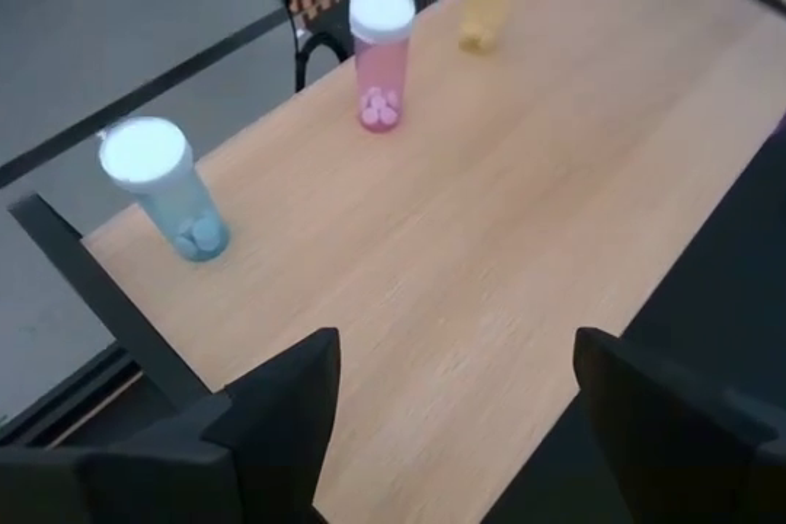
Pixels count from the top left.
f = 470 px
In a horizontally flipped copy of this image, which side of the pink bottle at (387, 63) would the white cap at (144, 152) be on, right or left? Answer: right
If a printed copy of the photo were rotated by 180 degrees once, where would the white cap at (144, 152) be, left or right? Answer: right
